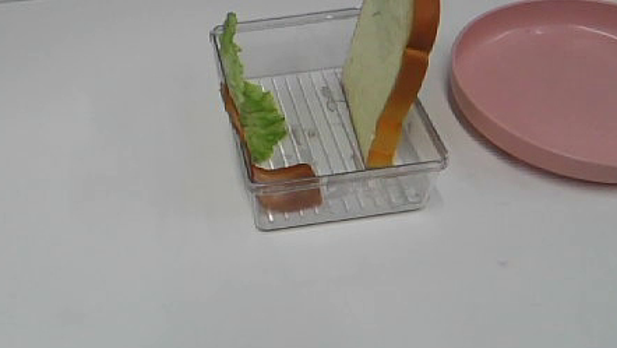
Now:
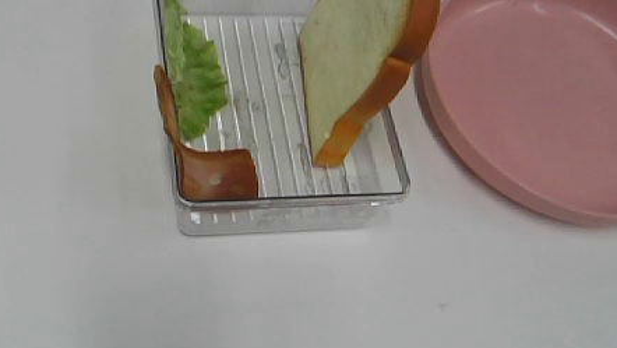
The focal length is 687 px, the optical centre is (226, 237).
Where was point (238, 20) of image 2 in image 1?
[288, 77]
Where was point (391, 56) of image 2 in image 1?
[408, 47]
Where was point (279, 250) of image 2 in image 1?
[345, 233]
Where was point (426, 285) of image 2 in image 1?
[484, 247]
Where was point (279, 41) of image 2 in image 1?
[324, 85]
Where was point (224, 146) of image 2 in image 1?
[287, 164]
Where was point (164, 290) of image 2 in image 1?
[248, 271]
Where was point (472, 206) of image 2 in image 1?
[517, 183]
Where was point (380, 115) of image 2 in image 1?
[413, 108]
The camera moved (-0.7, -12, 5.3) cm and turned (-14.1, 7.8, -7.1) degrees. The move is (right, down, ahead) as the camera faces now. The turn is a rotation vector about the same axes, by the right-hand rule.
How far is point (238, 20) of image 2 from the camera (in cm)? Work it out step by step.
Match in image 1: (288, 77)
Lens distortion: small
With the camera's turn undone = (288, 77) rotated by (14.1, -7.8, 7.1) degrees = (228, -110)
Shift in y = -110 − 20 = -130 px
Pixels from centre = -110 − 237 = -347 px
Depth = (focal length × move down − pixels from centre × move ahead) ÷ shift = (687 × (-12) − (-347) × 5.3) ÷ (-130) = (-8244 − (-1839.1)) ÷ (-130) = -6404.9 ÷ (-130) = 49.3 cm
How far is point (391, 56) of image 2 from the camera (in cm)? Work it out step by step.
Match in image 1: (408, 47)
Lens distortion: small
With the camera's turn undone = (408, 47) rotated by (14.1, -7.8, 7.1) degrees = (358, -122)
Shift in y = -122 − 56 = -178 px
Pixels from centre = -122 − 237 = -359 px
Depth = (focal length × move down − pixels from centre × move ahead) ÷ shift = (687 × (-12) − (-359) × 5.3) ÷ (-178) = (-8244 − (-1902.7)) ÷ (-178) = -6341.3 ÷ (-178) = 35.6 cm
